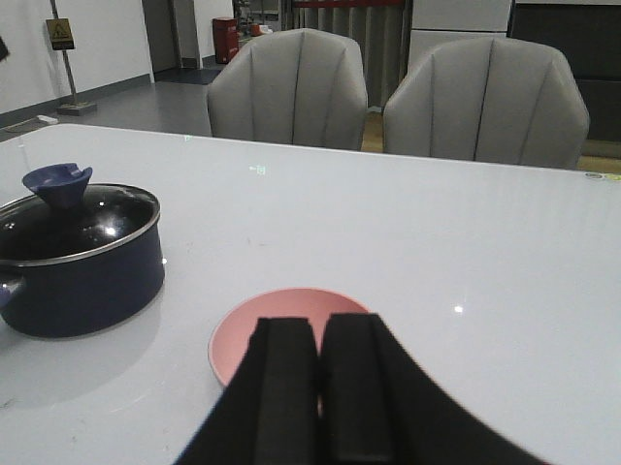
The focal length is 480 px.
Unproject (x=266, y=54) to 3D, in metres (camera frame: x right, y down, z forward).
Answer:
(-0.122, -0.491, 1.411)

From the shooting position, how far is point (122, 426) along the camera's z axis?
14.42 inches

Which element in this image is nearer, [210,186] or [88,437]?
[88,437]

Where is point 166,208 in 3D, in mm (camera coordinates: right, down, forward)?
(-210, -19, 710)

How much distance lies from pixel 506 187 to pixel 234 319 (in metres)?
0.546

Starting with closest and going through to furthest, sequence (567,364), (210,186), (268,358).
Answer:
(268,358) → (567,364) → (210,186)

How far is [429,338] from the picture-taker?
45.1 cm

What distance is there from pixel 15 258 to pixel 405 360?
45.5 cm

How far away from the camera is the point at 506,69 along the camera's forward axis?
121.0 centimetres

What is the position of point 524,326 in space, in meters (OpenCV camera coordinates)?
(0.209, 0.102, 0.465)

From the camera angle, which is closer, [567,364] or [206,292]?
[567,364]

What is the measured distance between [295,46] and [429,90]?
1.396ft

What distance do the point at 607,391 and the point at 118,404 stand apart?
396 millimetres

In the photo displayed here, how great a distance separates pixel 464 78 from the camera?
1.246m

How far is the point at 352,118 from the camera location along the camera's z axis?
1.280 meters

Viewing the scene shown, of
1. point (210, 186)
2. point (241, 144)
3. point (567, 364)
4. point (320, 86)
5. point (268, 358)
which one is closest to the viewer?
point (268, 358)

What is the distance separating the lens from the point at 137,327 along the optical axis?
18.41 inches

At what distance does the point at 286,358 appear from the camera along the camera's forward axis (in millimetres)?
94

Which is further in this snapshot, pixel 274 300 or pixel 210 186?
pixel 210 186

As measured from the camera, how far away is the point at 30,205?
0.518 meters

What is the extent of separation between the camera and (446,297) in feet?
1.668

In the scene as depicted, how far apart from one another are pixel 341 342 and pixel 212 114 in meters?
1.374

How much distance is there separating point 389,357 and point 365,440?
0.020 meters
